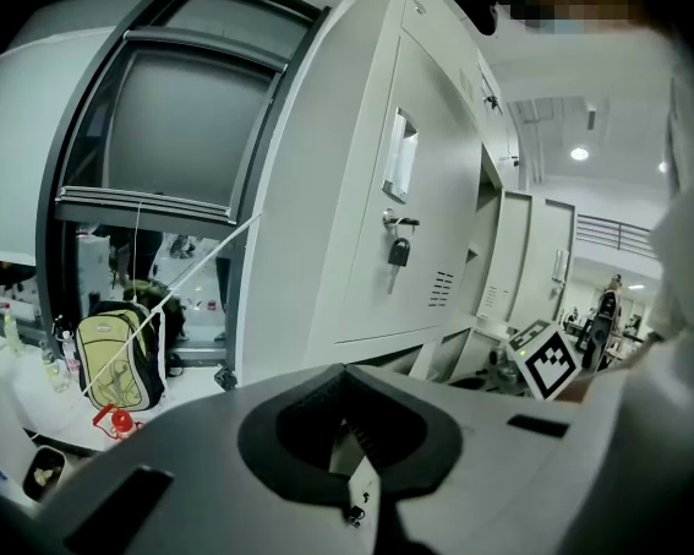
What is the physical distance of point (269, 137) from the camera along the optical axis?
0.613m

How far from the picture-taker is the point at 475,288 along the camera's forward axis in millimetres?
546

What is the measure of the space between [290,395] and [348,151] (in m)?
0.181

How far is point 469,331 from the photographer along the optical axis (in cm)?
52.9

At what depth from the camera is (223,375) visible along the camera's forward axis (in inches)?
26.97

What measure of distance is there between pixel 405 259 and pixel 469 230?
0.880 feet

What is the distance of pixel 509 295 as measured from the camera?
465 millimetres

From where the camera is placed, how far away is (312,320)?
166mm

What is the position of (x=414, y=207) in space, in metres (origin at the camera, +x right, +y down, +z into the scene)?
(0.083, -0.085, 0.211)

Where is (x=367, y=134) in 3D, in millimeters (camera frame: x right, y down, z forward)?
(20, -137, 150)

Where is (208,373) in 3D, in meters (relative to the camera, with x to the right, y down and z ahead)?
(-0.633, 0.444, 0.681)

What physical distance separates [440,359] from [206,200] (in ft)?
3.562

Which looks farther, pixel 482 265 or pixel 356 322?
pixel 482 265

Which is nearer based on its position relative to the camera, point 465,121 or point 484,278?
point 465,121

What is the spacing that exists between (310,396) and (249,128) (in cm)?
95.4

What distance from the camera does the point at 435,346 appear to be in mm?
351

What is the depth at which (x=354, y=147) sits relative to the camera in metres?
0.146

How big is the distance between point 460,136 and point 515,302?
1.603ft

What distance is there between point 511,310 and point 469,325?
15.4cm

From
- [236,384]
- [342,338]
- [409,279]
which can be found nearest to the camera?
[342,338]

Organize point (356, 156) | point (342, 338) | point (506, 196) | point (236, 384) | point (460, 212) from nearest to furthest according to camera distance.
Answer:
point (356, 156)
point (342, 338)
point (460, 212)
point (506, 196)
point (236, 384)

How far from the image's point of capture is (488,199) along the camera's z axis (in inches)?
20.27

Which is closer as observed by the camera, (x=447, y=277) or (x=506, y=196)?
(x=447, y=277)
